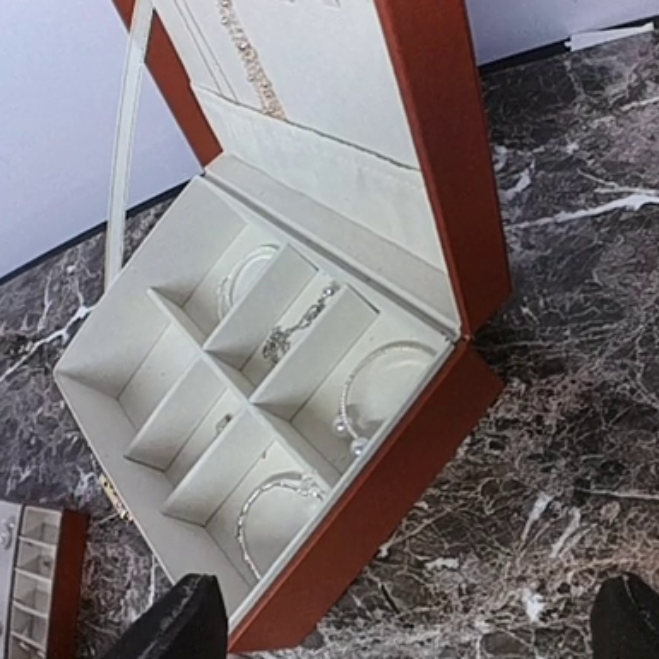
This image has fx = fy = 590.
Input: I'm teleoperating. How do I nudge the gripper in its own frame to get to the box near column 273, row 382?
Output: Left 6.9 centimetres, down 7.1 centimetres and forward 18.5 centimetres
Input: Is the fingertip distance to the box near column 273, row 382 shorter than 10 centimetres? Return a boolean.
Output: False
